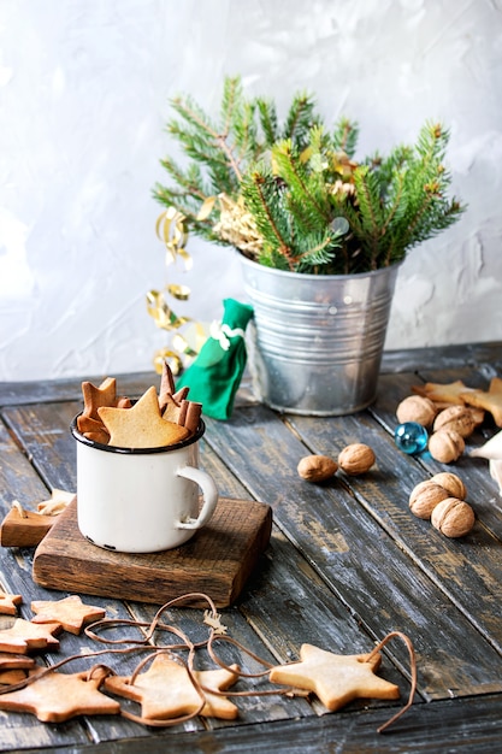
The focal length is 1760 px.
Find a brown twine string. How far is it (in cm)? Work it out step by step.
Position in the image: (412, 672)
Opposite edges: (399, 631), (399, 717)
Span in pixels = 717 - 631 = 86 px
Real span ~ 6.0 cm
Depth = focal length * real span / span in pixels = 1760 * 6.0 / 86 = 122.8 cm
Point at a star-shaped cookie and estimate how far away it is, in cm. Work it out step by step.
Position in the image: (175, 690)
Opposite edges: (105, 684), (236, 707)
Span in pixels = sqrt((236 - 105)**2 + (707 - 684)**2) = 133 px
Real span ~ 8.9 cm
Depth = focal length * real span / span in pixels = 1760 * 8.9 / 133 = 117.8 cm
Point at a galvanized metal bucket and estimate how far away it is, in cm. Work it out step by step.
Position in the image: (317, 337)
Opposite edges: (302, 413), (330, 275)
Span in pixels = sqrt((330 - 302)**2 + (413 - 275)**2) = 141 px
Real span ~ 12.9 cm
Depth = focal length * real span / span in pixels = 1760 * 12.9 / 141 = 161.0 cm
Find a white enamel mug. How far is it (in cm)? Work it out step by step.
Position in the image: (141, 494)
Opposite edges: (77, 492), (217, 496)
Span in pixels = sqrt((217 - 77)**2 + (496 - 492)**2) = 140 px
Real span ~ 10.1 cm
Depth = focal length * real span / span in pixels = 1760 * 10.1 / 140 = 127.0 cm
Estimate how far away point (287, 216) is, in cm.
155.5
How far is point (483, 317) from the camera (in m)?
1.94
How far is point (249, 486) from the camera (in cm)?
146.8
